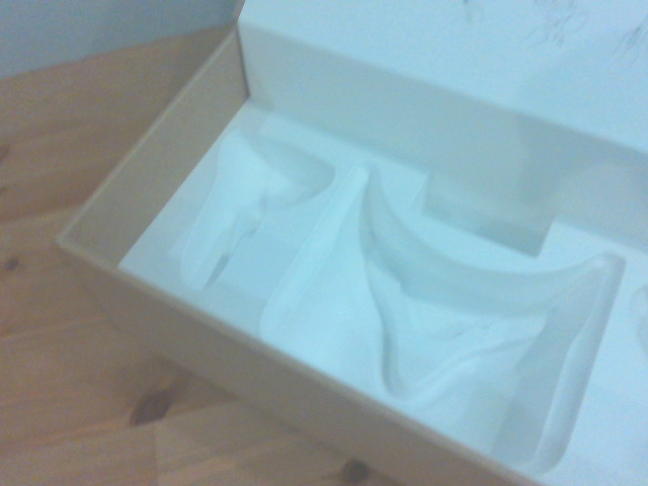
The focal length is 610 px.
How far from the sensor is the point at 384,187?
1.465ft

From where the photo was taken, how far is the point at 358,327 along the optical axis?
1.359 ft

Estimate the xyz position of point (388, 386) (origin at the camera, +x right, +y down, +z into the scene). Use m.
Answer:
(0.044, 0.089, 0.399)

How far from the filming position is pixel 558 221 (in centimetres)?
42.4

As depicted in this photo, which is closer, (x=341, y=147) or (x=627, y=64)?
(x=627, y=64)

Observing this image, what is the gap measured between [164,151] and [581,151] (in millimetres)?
270

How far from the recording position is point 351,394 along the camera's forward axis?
30.7cm

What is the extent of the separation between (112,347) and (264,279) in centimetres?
13.9

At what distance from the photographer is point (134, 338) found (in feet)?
1.532

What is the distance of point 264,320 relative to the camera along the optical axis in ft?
1.314

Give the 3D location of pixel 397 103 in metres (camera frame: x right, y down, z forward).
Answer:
(0.052, -0.100, 0.418)

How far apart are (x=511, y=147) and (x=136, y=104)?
1.155 feet

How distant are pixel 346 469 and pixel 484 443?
91 millimetres

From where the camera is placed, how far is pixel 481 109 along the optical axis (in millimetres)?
388

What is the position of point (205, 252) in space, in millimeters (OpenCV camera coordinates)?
(-82, 2, 435)

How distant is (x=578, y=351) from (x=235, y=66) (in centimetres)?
30.7

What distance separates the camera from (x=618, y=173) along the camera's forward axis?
14.88 inches

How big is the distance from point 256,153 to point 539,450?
284 mm

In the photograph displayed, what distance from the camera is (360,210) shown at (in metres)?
0.448
